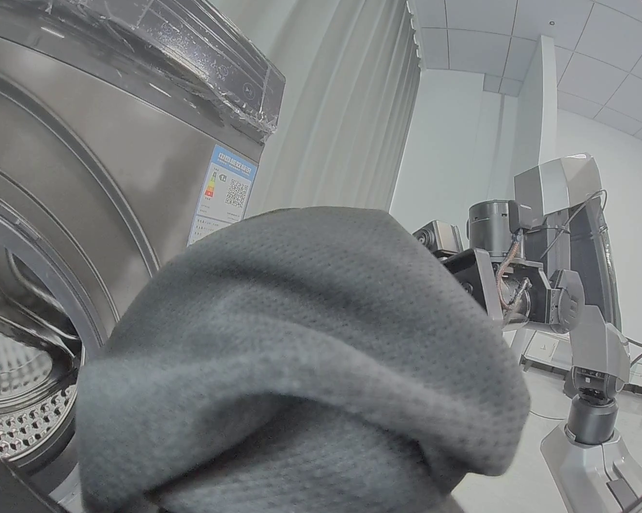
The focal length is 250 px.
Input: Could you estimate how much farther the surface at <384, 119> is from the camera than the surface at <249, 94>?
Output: 139 cm farther.
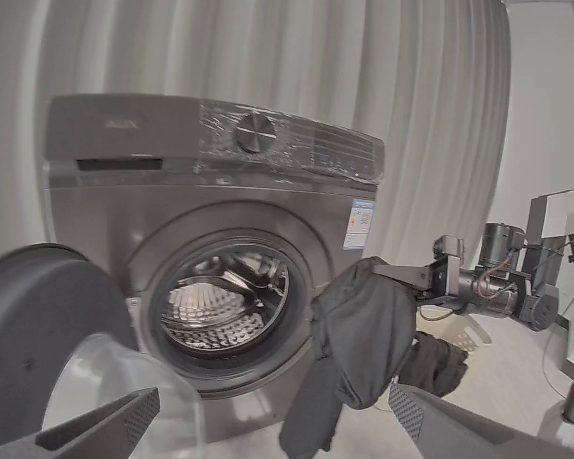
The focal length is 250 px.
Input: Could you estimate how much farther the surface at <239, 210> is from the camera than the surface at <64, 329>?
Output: 27 cm farther.
